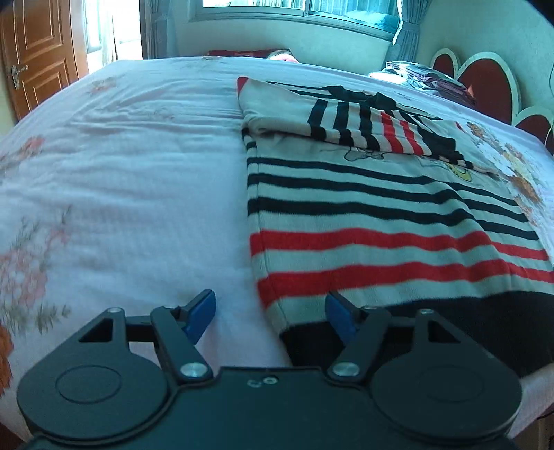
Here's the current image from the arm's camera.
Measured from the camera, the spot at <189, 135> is 29.6 cm away.
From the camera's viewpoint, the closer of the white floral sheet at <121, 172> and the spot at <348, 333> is the spot at <348, 333>.
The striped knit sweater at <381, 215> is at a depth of 22.1 cm.
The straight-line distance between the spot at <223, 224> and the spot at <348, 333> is 13.3 cm.
